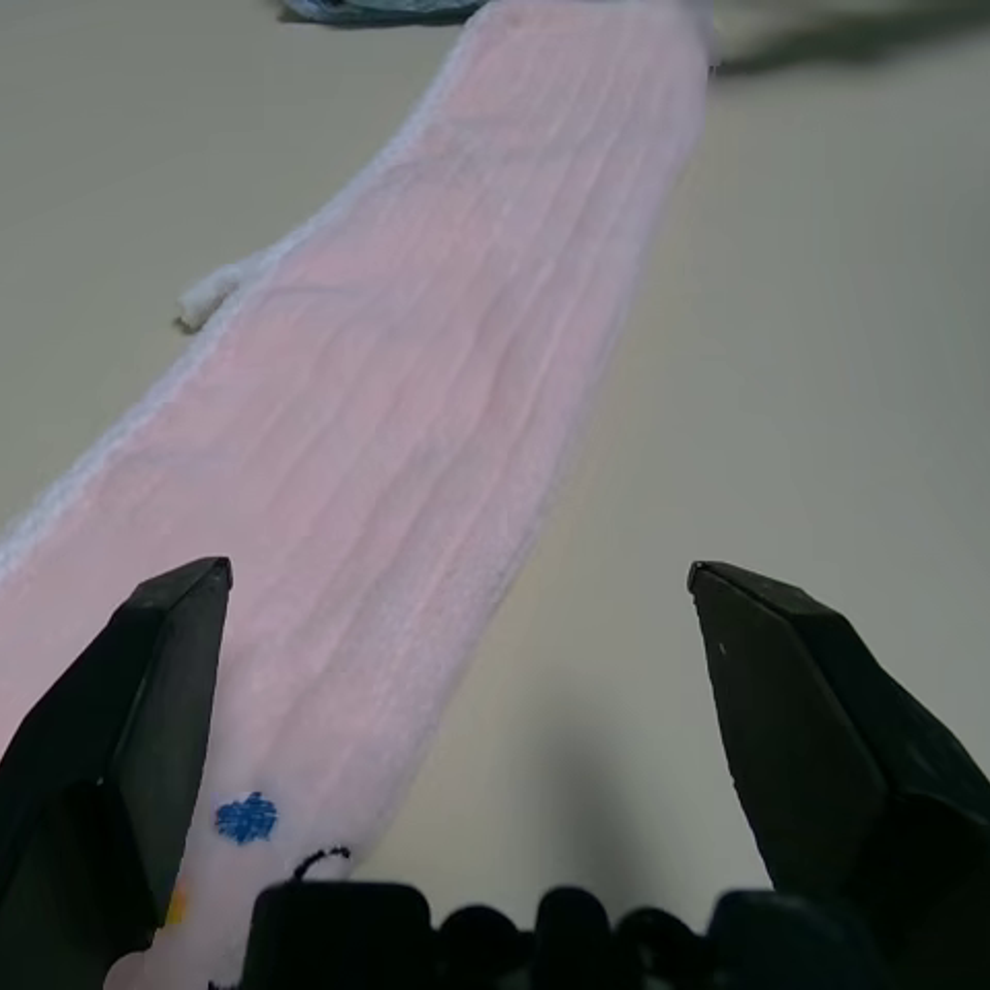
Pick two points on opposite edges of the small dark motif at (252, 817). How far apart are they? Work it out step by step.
Physical span ≈ 1.2 cm
Opposite edges: (215, 825), (276, 813)
Apparent span = √((276 − 215)² + (825 − 813)²) = 62 px
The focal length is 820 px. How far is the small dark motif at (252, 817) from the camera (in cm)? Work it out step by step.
Distance = focal length × physical span ÷ apparent span = 820 × 1.2 ÷ 62 = 15.9 cm
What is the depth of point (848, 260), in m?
0.277
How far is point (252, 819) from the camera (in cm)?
15.6
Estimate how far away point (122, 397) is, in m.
0.249
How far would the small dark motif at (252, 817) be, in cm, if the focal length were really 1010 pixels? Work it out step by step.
Distance = focal length × physical span ÷ apparent span = 1010 × 1.2 ÷ 62 = 19.5 cm
